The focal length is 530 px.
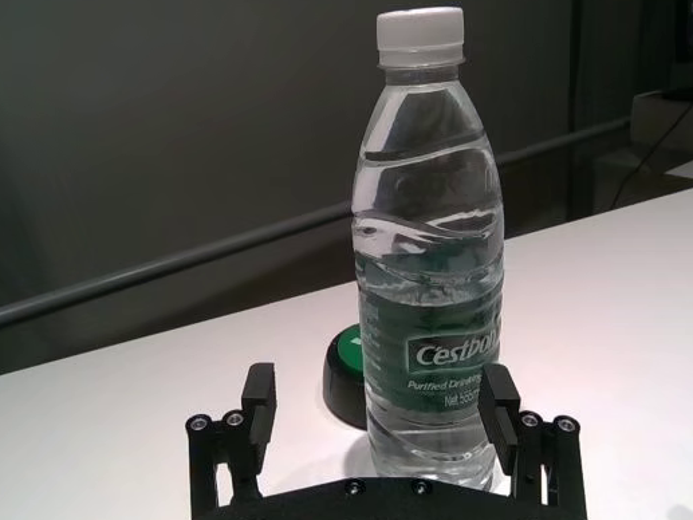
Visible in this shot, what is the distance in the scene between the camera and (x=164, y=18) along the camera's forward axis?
746mm

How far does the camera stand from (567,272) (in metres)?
0.473

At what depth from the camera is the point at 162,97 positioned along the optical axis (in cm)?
78.7

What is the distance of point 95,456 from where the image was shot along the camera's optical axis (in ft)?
1.057

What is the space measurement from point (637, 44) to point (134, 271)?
46.11 inches

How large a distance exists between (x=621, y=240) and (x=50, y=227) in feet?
2.487

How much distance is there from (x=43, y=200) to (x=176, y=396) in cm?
53.4

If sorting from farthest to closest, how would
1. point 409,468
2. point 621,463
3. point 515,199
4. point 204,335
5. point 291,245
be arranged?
1. point 515,199
2. point 291,245
3. point 204,335
4. point 621,463
5. point 409,468

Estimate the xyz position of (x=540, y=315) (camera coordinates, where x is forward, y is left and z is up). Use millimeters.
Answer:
(415, -153, -44)

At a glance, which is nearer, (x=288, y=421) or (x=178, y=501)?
(x=178, y=501)

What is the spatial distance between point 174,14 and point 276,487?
70.3 cm

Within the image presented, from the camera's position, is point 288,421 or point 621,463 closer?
point 621,463

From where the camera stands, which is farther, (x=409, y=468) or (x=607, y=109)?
(x=607, y=109)

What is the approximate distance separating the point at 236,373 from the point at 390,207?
9.20 inches

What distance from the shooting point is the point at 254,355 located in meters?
0.404

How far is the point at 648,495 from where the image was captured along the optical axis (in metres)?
0.259

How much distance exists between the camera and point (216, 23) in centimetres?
78.6

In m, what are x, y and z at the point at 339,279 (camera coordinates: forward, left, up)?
(1.097, 0.014, -0.039)

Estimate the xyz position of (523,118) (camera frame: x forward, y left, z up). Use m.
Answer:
(1.212, -0.415, 0.332)

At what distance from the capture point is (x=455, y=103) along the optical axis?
19.3 cm

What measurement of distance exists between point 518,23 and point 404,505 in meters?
1.199

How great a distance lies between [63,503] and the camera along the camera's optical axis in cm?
29.2

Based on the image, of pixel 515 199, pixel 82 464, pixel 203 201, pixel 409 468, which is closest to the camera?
pixel 409 468
